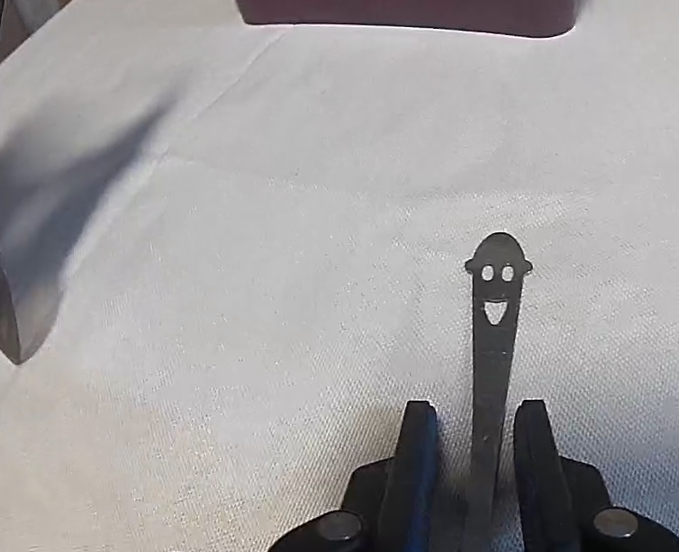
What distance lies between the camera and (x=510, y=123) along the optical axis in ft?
0.59

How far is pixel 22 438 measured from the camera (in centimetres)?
15.7

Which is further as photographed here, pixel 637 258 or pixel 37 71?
pixel 37 71

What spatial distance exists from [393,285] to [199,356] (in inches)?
2.36

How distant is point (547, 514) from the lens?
0.07 metres

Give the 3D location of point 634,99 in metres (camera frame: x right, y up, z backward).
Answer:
(0.106, 0.067, -0.175)

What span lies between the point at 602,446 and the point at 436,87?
0.479 feet

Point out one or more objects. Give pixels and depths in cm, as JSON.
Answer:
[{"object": "smiley-handled spoon", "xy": [493, 351], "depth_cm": 13.4}]

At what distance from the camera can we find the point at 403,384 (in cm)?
13.5

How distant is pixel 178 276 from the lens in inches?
6.98

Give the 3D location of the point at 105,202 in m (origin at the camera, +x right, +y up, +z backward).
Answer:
(-0.098, 0.029, -0.214)

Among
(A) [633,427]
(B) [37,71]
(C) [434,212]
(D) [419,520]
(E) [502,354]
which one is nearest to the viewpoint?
(D) [419,520]

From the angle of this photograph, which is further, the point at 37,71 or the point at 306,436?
the point at 37,71

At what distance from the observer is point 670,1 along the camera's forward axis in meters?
0.21

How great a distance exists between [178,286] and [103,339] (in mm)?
32

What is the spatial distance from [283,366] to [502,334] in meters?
0.06

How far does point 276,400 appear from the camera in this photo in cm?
14.2

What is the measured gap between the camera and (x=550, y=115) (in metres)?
0.18
